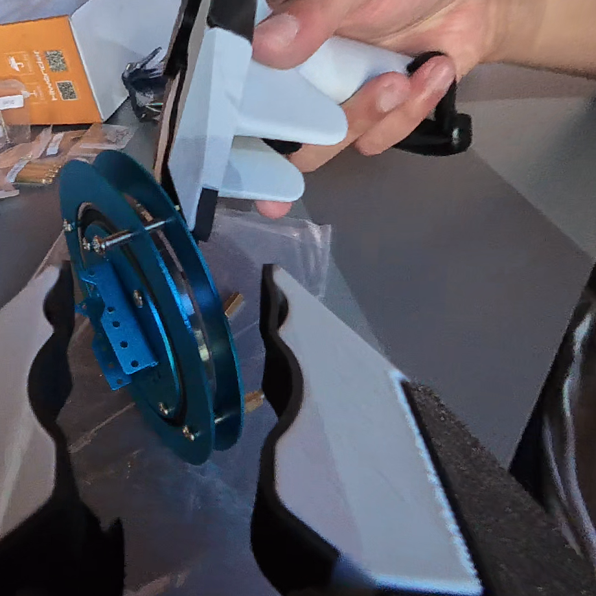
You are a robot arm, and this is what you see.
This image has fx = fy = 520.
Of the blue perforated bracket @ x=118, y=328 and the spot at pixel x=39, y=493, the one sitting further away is the blue perforated bracket @ x=118, y=328.
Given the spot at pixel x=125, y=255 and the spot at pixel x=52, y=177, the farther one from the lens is the spot at pixel x=52, y=177.
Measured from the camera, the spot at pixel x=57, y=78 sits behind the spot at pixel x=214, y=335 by 26 cm.
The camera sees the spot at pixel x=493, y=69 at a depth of 43 cm.
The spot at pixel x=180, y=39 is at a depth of 22 cm.
